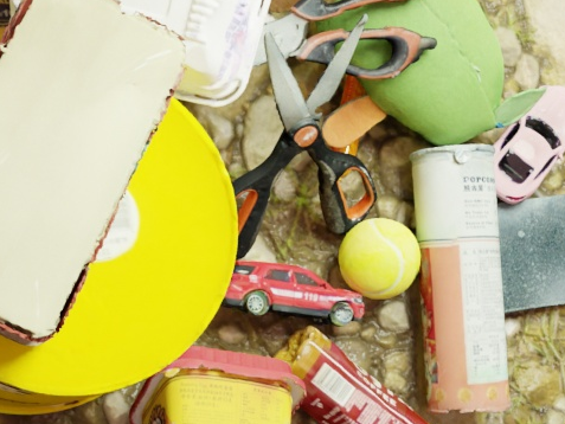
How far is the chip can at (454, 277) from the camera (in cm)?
89.0
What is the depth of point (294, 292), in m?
0.829
